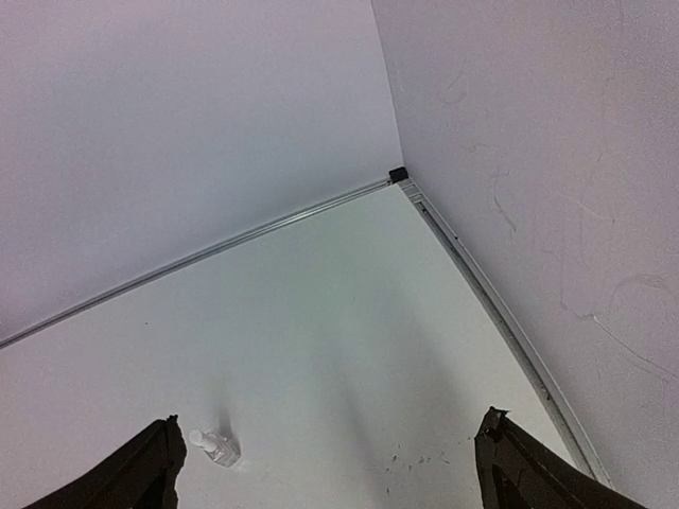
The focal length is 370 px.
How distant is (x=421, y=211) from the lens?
55.2 centimetres

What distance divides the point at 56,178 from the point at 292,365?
19.47 inches

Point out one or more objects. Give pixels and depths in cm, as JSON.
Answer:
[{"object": "bottle", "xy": [215, 446], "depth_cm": 33.1}]

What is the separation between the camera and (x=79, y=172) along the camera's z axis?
493 millimetres

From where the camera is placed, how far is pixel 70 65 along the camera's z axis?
385 mm

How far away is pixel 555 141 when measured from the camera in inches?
8.99

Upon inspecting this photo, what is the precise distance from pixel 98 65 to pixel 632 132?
60.0cm

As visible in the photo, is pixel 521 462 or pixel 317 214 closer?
pixel 521 462

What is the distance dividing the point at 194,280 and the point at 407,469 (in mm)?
438

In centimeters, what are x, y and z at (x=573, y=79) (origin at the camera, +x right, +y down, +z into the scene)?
(15.7, -11.5, 18.3)

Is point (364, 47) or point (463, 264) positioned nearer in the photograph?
point (463, 264)

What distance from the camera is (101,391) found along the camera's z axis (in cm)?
45.9

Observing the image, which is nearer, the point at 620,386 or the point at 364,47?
the point at 620,386

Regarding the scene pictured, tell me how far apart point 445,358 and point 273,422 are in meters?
0.200

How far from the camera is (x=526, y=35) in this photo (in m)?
0.205

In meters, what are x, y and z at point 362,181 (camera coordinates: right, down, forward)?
(0.054, -0.132, 0.642)

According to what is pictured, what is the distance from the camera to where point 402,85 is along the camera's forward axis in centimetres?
48.7

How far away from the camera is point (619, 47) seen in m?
0.134
